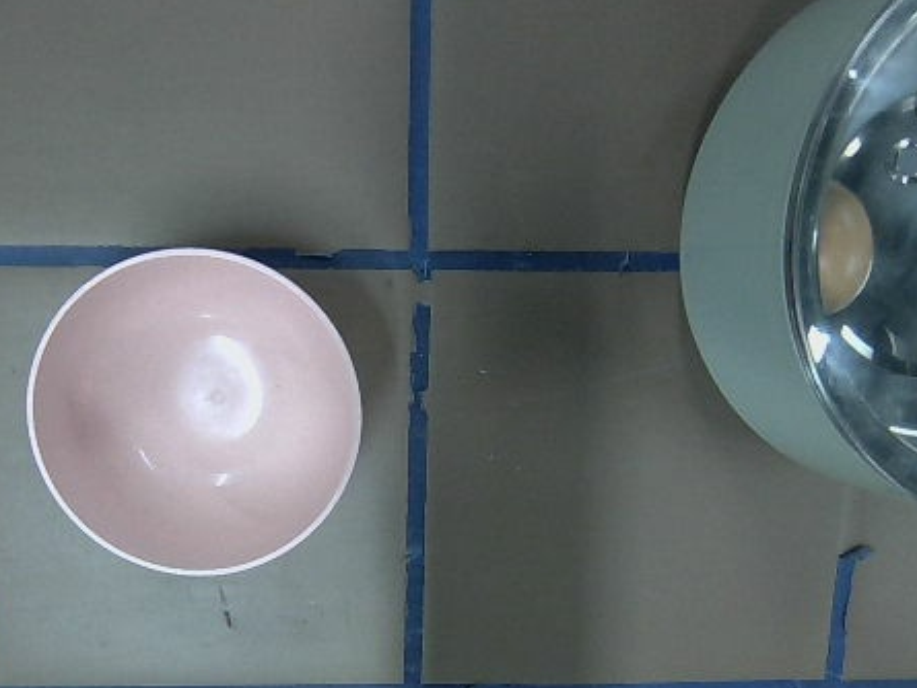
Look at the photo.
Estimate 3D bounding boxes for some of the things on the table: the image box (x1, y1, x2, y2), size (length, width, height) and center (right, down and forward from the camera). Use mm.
pink bowl: [27, 249, 361, 575]; [146, 145, 64]; [-125, 31, 459] mm

